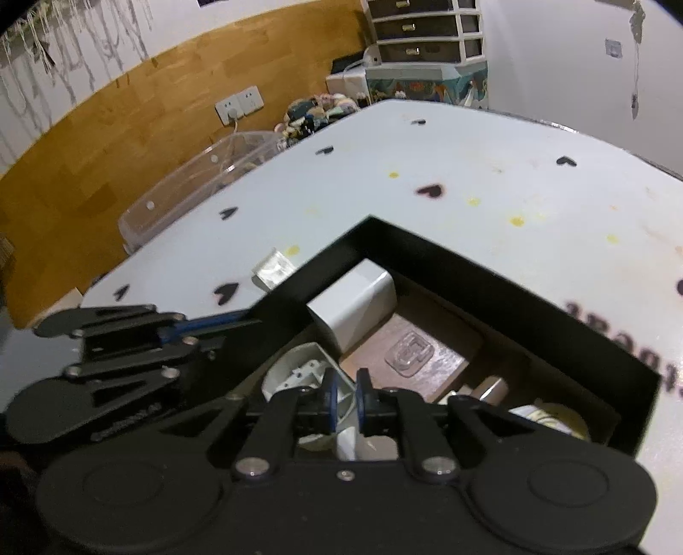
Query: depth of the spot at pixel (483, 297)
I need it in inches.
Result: 6.5 inches.
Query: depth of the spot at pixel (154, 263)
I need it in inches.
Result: 14.8 inches.
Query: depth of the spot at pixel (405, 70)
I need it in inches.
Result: 32.1 inches.
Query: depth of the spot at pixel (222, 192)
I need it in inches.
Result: 18.2 inches.
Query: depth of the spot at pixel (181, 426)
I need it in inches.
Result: 2.7 inches.
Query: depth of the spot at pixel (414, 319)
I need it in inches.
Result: 8.0 inches.
